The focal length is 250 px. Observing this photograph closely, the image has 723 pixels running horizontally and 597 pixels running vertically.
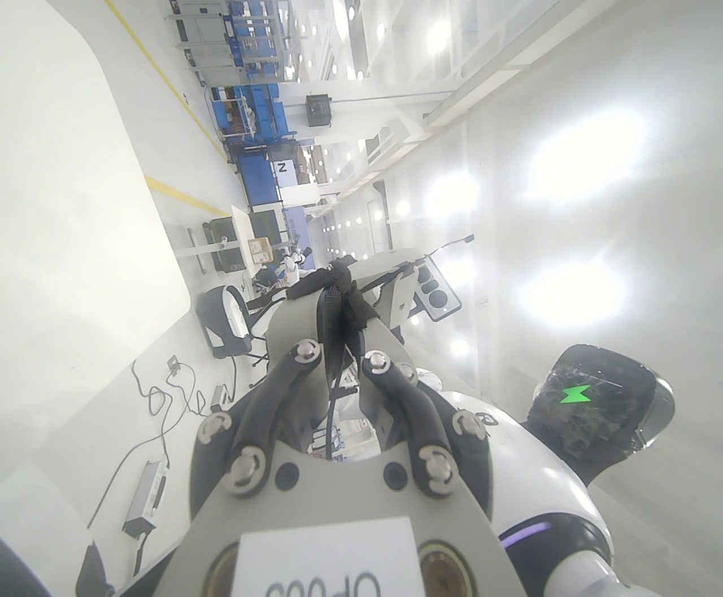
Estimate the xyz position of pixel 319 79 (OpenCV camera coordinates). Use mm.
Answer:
(-576, -4393, 5109)

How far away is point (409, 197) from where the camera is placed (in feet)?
20.00

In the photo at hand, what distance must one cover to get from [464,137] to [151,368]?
5.52m

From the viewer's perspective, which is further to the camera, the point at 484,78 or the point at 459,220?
the point at 459,220

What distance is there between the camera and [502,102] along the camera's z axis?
150.23 inches

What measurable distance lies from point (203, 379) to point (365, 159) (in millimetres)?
6476

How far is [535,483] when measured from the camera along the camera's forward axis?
0.35 m

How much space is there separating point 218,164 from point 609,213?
6.02 metres

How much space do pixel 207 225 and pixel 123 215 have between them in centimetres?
308.7

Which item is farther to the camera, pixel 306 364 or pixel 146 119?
pixel 146 119

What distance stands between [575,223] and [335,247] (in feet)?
17.43

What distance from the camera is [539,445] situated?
0.42 m

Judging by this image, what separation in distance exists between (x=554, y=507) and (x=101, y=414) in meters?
1.59

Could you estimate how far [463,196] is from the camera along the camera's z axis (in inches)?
183.69

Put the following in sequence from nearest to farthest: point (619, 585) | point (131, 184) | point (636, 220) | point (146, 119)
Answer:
point (619, 585) → point (131, 184) → point (146, 119) → point (636, 220)

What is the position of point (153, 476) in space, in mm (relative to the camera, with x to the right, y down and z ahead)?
(-964, 889, 1247)

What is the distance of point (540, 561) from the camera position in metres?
0.32

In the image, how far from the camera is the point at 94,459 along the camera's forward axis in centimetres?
102.2

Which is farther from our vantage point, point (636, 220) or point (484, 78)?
point (484, 78)

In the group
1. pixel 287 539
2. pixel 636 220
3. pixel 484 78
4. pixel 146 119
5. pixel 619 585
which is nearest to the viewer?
pixel 287 539

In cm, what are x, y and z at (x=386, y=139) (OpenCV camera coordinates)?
(88.5, -363.3, 581.8)

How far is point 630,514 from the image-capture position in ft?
10.28

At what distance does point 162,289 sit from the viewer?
1.870 ft
